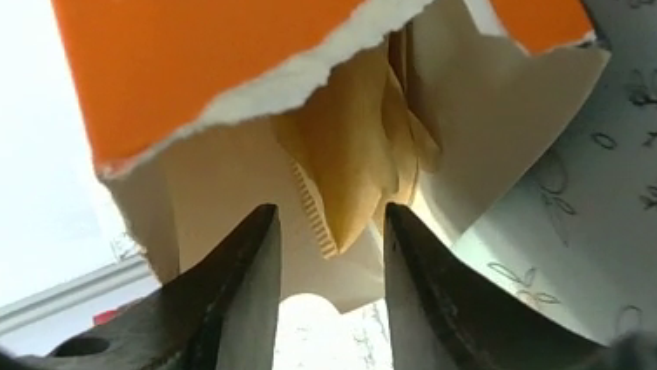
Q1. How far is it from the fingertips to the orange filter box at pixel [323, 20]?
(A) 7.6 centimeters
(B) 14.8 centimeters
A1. A

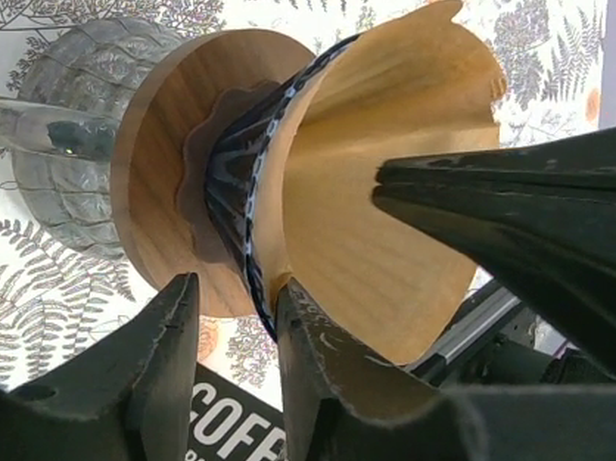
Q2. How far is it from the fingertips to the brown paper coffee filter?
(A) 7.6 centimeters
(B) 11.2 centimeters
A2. A

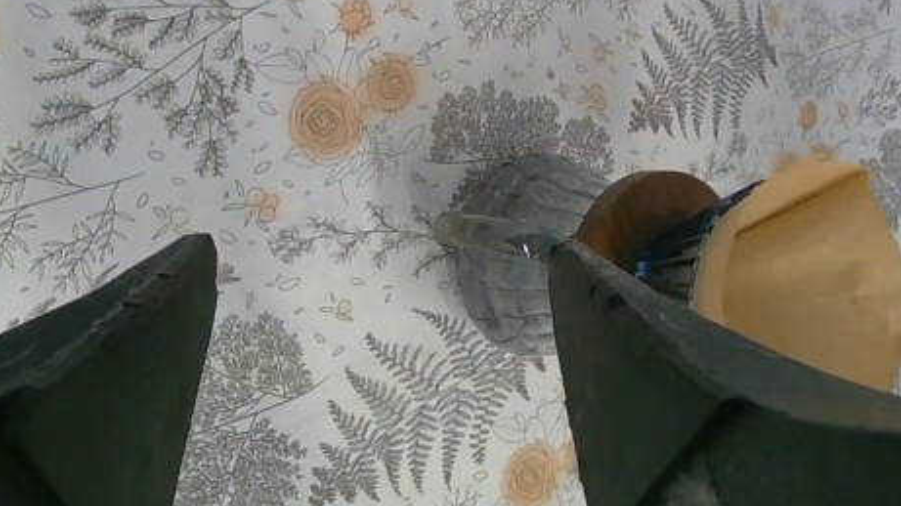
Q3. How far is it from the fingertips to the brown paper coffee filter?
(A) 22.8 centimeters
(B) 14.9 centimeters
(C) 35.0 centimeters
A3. A

